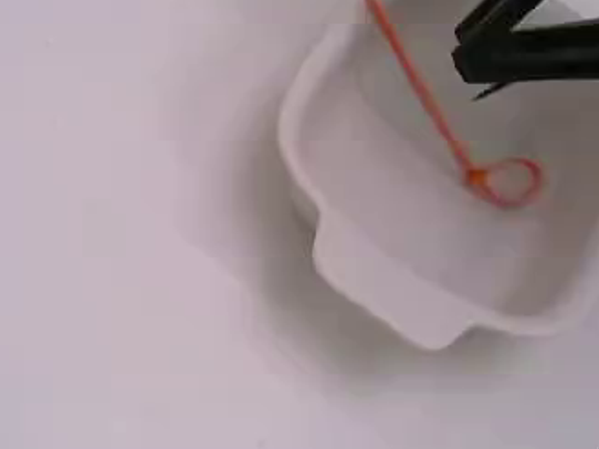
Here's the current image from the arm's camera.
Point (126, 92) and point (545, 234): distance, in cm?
20.4
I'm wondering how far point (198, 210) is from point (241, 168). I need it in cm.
3.1
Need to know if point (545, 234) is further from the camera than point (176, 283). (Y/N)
Y
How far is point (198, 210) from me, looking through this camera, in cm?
28.3
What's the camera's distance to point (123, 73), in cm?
30.7
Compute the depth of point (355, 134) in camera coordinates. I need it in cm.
33.7
